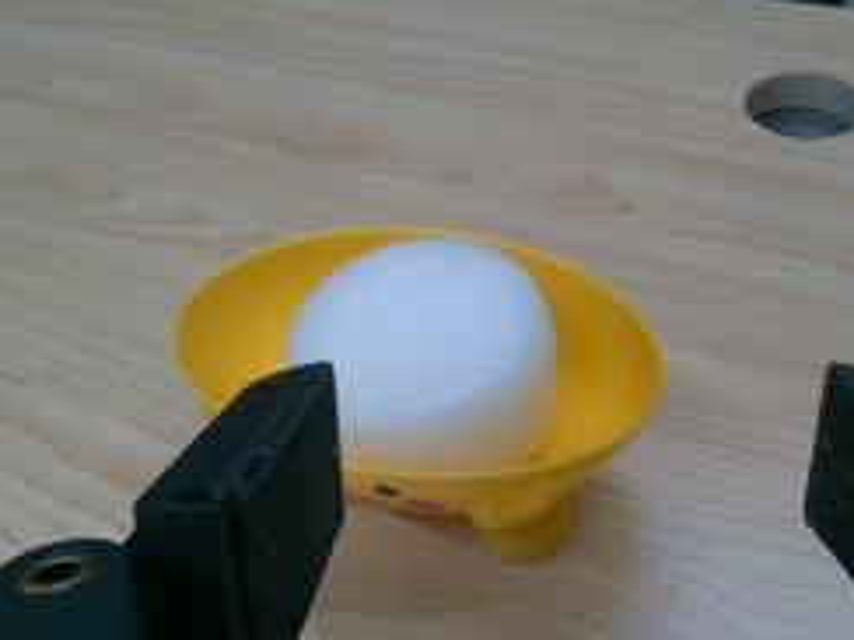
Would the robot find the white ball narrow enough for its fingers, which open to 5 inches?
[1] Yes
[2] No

[1]

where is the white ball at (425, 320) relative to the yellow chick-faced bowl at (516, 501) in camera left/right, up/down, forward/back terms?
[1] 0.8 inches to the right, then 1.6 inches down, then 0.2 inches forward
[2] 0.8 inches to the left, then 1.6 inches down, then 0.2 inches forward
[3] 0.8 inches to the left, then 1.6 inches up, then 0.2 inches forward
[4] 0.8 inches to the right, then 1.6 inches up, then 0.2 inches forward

[3]

